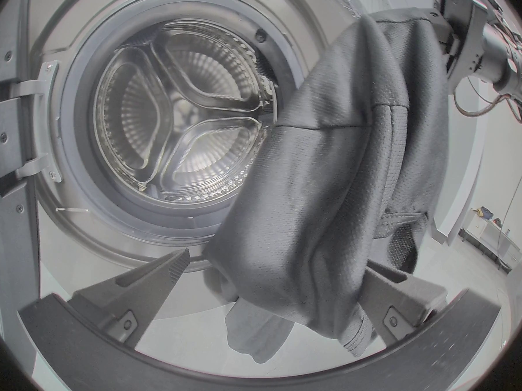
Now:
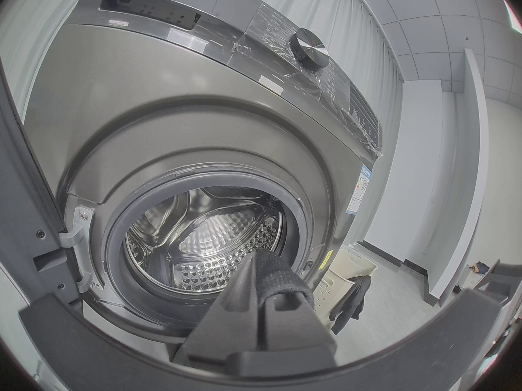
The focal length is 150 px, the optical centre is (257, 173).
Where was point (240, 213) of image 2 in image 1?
[233, 130]
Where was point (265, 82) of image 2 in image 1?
out of view
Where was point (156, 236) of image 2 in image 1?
[146, 168]
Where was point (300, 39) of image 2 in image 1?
out of view
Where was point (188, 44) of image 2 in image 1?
out of view
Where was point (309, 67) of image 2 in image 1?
out of view
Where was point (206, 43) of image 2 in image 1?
out of view
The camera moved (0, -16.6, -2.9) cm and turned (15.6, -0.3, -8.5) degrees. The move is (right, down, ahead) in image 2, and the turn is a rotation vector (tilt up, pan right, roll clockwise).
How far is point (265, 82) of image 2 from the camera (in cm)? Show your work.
Match in image 1: out of view, so can't triangulate
Estimated depth ~ 15.1 cm
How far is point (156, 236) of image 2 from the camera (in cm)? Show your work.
Match in image 1: (146, 168)
Lens distortion: too large to triangulate
Estimated depth ~ 41.6 cm
